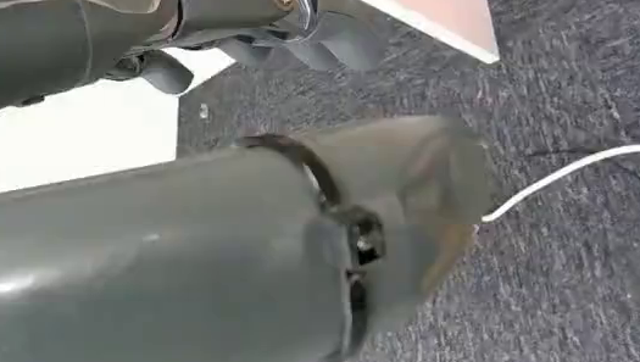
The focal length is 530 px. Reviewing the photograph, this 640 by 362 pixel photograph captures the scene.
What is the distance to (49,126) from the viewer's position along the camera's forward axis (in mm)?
1034

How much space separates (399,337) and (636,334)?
273 mm

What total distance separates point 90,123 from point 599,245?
3.151 feet

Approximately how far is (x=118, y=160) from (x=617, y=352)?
0.970 m

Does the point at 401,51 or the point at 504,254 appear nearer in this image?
the point at 504,254

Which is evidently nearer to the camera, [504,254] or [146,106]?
[504,254]

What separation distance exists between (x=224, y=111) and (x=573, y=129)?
69.9 centimetres

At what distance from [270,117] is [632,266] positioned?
65.0cm

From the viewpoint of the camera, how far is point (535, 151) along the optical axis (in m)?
0.695

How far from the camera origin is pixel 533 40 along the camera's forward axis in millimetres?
739

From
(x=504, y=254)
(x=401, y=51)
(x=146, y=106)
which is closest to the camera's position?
(x=504, y=254)

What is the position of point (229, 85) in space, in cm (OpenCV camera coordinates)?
(-20.3, -21.1, 116.1)

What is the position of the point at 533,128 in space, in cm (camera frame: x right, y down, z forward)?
(26.4, -6.6, 70.5)

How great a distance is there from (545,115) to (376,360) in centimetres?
39.2

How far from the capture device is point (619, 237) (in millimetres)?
611

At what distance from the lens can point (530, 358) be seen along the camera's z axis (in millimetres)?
631

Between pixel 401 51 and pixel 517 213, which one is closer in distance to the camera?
pixel 517 213

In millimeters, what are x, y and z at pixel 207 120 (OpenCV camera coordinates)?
(-256, -138, 1175)

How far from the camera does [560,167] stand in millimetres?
672

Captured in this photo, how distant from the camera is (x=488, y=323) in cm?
67.0

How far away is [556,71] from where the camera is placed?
707 millimetres

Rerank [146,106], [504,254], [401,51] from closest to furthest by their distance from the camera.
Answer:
[504,254] < [401,51] < [146,106]

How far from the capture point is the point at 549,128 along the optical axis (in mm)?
692
